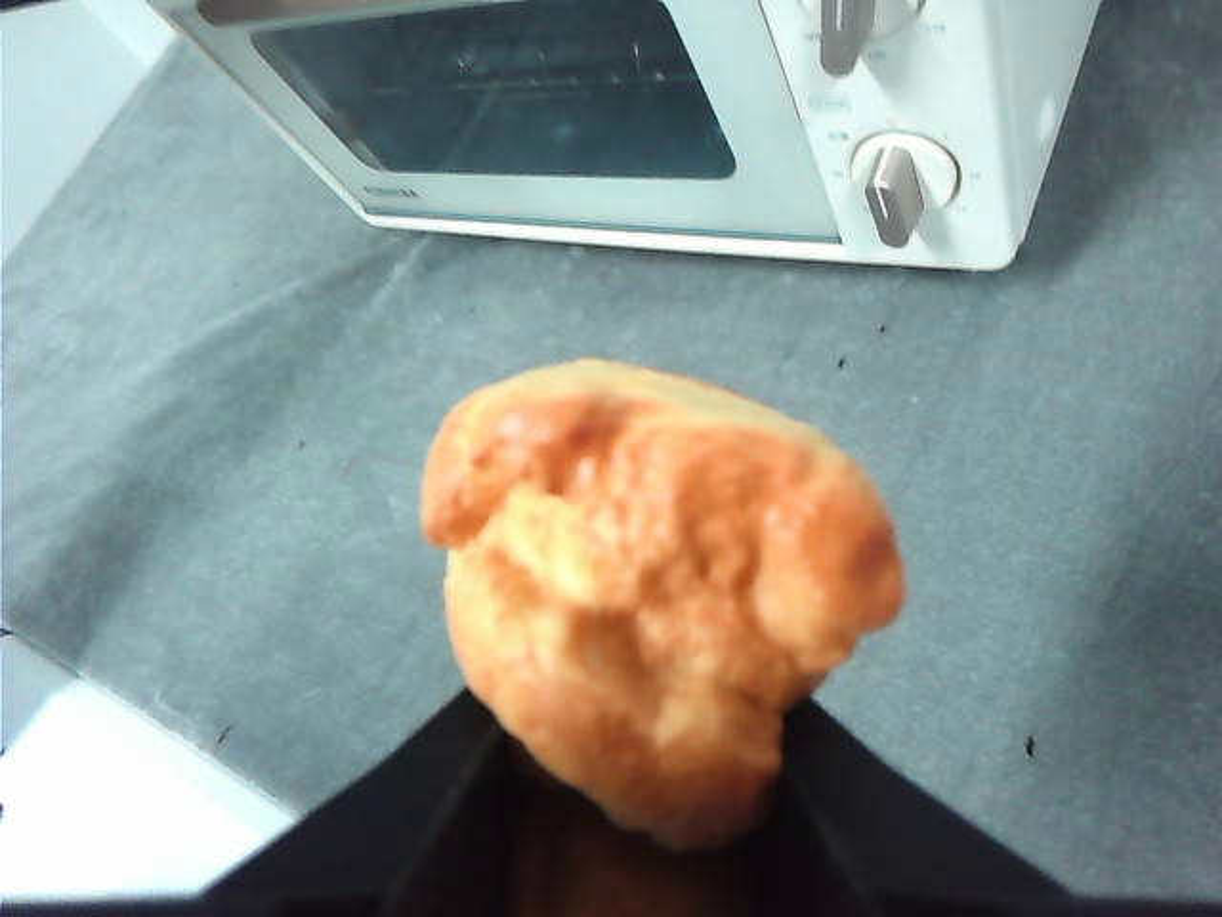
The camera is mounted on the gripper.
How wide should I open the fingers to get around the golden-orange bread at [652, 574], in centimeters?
4.6
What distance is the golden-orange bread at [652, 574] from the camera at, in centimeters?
8.0
